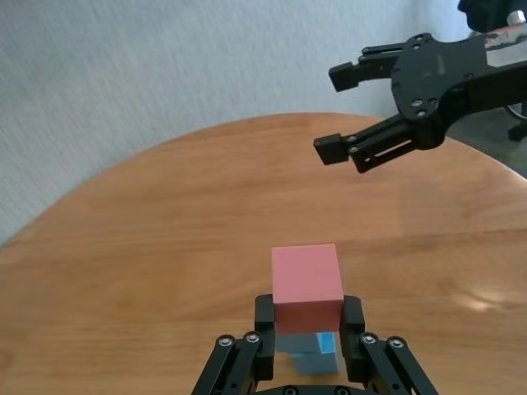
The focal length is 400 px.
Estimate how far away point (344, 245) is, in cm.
35.8
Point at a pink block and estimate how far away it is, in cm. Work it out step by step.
Position in the image: (306, 281)
Endpoints: (305, 246), (310, 332)
Size in the image = sqrt((310 - 305)^2 + (332 - 246)^2) = 86 px
Actual size ≈ 3.9 cm
Depth = focal length * actual size / size in the image = 400 * 3.9 / 86 = 18.1 cm
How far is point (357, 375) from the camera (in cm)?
14.7
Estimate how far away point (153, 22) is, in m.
0.54
